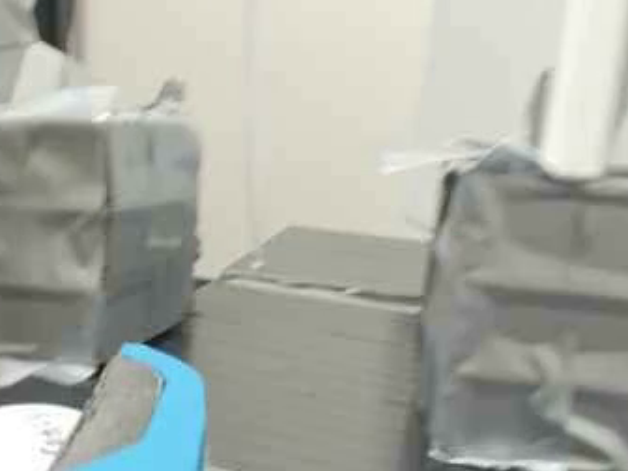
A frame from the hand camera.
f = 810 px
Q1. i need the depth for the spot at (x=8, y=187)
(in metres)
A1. 0.366 m

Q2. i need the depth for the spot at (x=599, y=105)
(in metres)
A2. 0.291 m

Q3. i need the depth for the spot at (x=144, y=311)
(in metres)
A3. 0.403 m

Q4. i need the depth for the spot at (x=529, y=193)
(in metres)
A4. 0.295 m

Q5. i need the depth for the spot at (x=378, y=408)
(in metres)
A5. 0.362 m

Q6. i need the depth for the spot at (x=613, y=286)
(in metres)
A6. 0.299 m

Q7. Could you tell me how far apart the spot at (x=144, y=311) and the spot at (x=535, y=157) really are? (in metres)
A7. 0.207 m

